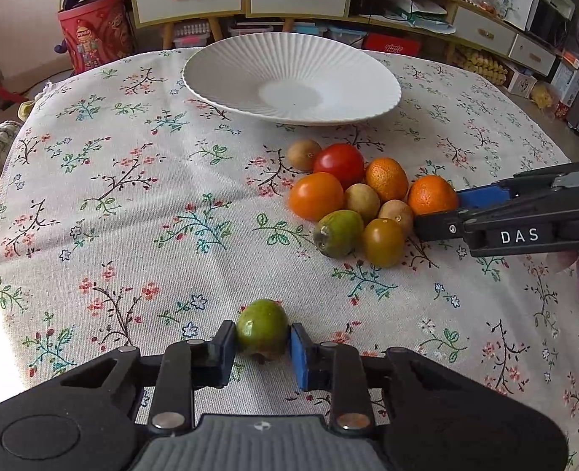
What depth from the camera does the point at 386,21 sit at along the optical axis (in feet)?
3.345

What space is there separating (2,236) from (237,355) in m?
0.206

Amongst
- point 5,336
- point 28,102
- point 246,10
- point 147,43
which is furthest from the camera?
point 147,43

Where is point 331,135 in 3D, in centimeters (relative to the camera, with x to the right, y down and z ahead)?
(3.8, -8.9, 27.1)

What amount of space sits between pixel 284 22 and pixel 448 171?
1.063 m

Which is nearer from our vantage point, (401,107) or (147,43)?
(401,107)

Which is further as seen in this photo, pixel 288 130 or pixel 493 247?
pixel 288 130

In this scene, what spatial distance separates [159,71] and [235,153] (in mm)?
189

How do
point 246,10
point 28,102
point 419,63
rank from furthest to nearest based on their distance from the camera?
point 246,10, point 419,63, point 28,102

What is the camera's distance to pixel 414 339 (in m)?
0.171

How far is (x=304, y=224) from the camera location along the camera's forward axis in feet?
0.690

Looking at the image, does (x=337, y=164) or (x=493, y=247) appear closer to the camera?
(x=493, y=247)

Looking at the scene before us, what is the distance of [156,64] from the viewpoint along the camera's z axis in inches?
12.66

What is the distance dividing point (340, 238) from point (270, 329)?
0.239 ft

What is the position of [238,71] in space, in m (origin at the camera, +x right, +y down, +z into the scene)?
(-0.051, -0.175, 0.298)

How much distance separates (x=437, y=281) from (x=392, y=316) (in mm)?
47

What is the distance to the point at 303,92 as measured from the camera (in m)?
0.308

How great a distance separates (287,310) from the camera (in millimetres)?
174

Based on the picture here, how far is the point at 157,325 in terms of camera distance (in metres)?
0.157

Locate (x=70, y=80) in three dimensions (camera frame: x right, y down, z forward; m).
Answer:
(-0.271, -0.205, 0.292)

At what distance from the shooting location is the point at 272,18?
0.990 metres

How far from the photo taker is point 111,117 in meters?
0.262

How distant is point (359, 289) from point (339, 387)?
11.6 cm
